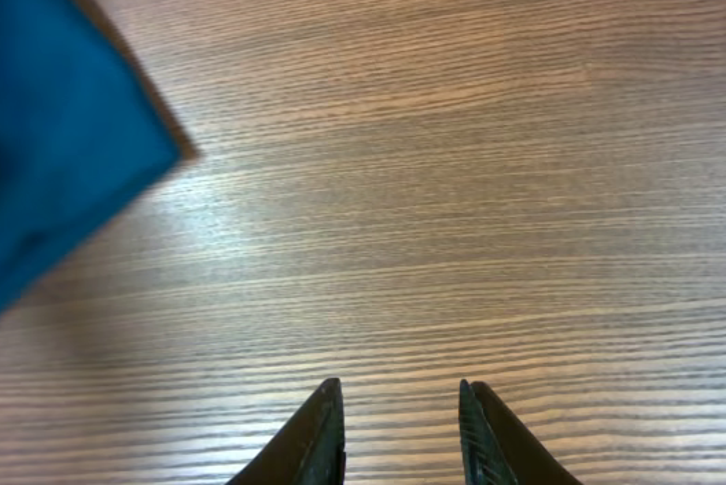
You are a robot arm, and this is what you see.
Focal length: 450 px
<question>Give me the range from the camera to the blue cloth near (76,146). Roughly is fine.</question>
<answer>268 millimeters</answer>
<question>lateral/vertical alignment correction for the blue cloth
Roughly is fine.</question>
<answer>left 205 millimeters / up 10 millimeters</answer>
